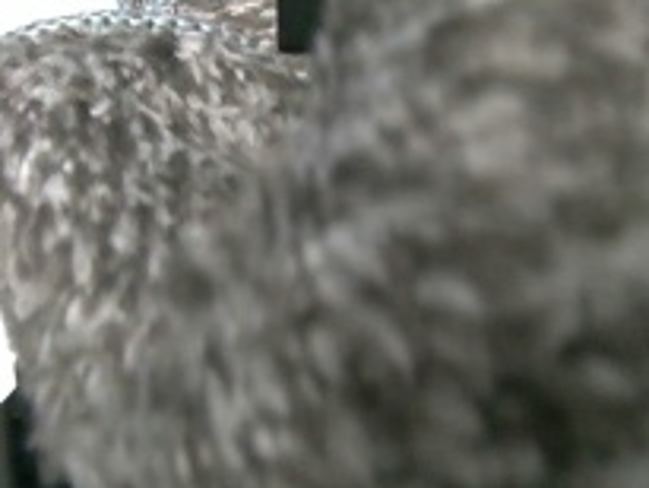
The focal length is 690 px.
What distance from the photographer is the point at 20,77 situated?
0.200ft

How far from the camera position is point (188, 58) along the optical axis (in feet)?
0.213

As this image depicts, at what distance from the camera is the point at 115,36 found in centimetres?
6.4

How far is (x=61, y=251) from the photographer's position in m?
0.052

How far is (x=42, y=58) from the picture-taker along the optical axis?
0.062 m

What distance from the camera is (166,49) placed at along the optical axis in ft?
0.212

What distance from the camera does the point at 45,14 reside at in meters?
0.156

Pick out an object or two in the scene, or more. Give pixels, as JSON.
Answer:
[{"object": "cloth", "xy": [520, 286]}]
